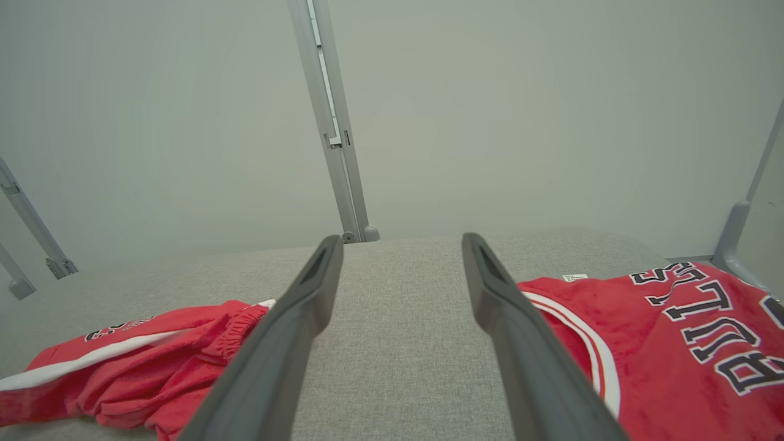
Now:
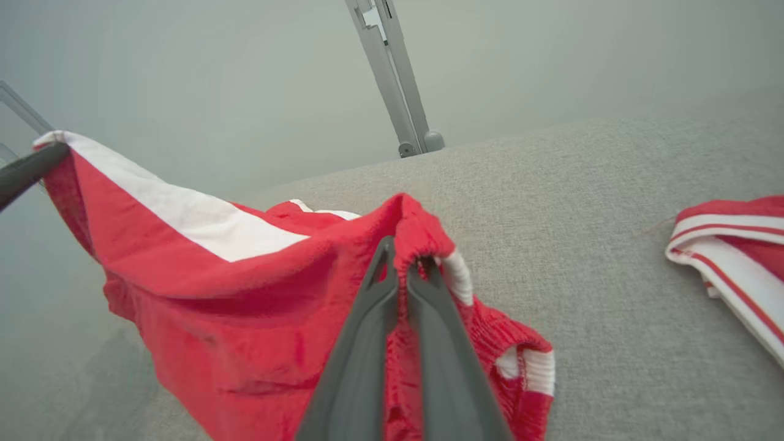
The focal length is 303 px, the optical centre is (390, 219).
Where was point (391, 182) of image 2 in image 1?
hidden
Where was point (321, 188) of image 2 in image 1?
[280, 259]
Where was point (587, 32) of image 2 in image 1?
[479, 176]
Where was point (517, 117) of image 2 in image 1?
[434, 224]
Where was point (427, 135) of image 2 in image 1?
[366, 228]
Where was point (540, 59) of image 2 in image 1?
[449, 188]
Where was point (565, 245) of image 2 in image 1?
[432, 304]
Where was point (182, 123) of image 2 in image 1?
[151, 188]
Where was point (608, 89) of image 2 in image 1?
[495, 213]
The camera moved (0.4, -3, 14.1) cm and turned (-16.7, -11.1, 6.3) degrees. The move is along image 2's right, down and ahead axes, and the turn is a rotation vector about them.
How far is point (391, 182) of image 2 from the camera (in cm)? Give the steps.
In image 1: hidden, so can't triangulate
Estimated depth ≈ 33.3 cm
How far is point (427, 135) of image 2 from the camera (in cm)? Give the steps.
In image 1: (366, 228)
Lens distortion: small
Corrected for the turn = (366, 228) rotated by (16.7, 11.1, -6.3) degrees = (422, 137)
Parallax in x = 422 - 427 = -5 px, too small to triangulate
Estimated depth ≈ 66.0 cm
